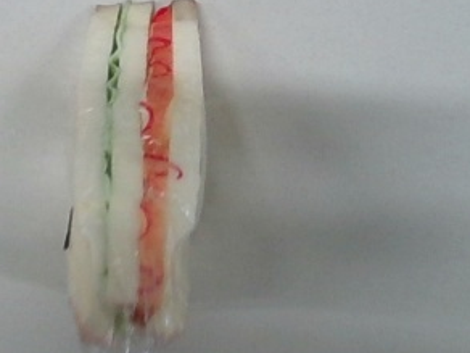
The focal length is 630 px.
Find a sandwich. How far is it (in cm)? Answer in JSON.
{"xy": [137, 178], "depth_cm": 22.2}
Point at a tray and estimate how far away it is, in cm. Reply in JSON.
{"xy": [412, 97], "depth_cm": 28.7}
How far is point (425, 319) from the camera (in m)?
0.322
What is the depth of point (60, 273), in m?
0.323
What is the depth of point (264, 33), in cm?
28.1
